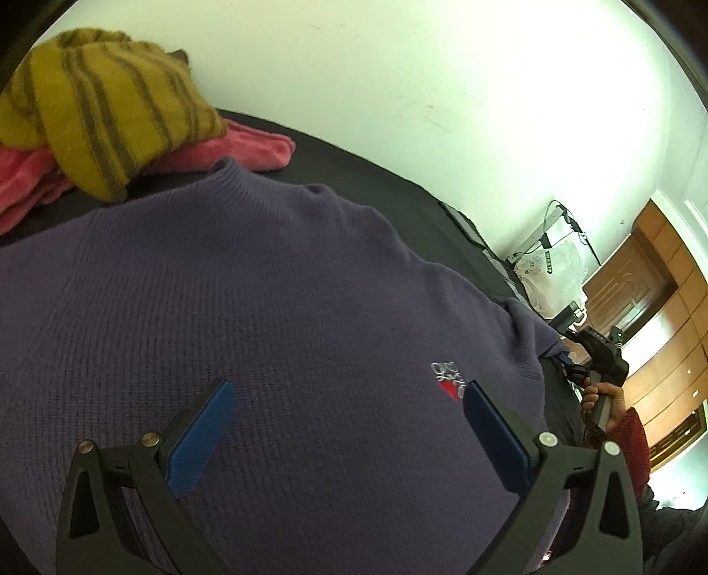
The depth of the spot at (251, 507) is 9.0 cm.
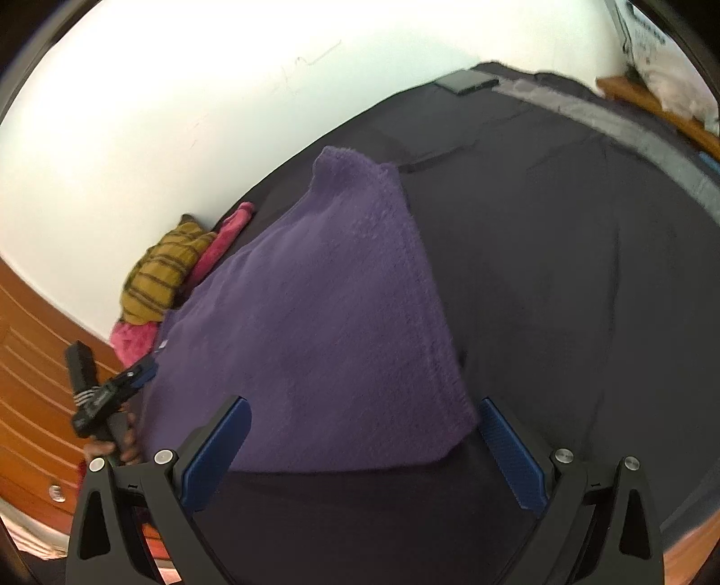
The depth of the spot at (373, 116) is 38.7 cm.
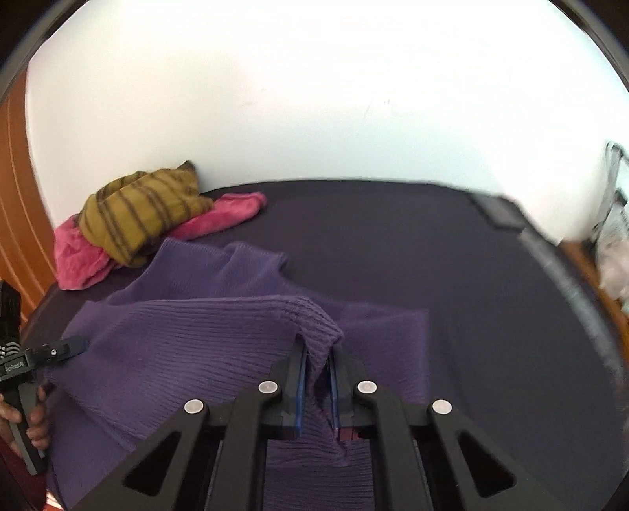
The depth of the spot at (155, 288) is 25.5 cm.
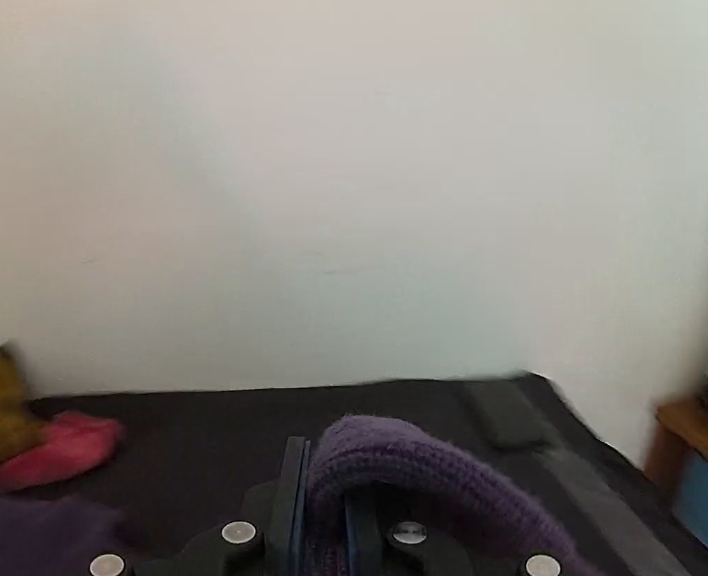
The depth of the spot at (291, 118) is 50.6 cm.
